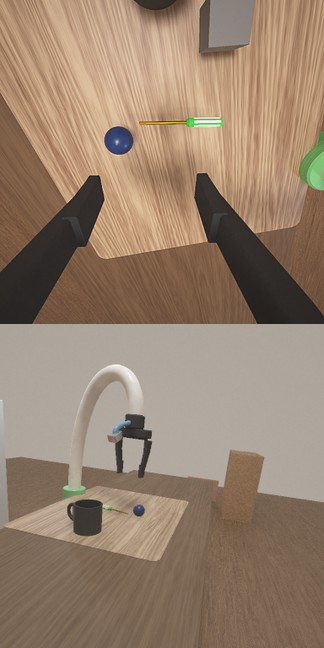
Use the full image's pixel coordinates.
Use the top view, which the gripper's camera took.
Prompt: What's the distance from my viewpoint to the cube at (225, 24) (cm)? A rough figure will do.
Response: Around 16 cm.

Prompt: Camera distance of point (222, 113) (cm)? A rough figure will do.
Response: Around 24 cm.

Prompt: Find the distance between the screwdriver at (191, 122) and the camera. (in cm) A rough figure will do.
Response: About 24 cm.

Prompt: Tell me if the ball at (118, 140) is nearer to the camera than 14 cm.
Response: no

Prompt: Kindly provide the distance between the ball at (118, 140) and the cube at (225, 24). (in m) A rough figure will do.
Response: About 0.17 m, straight-line.

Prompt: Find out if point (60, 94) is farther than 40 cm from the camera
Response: no

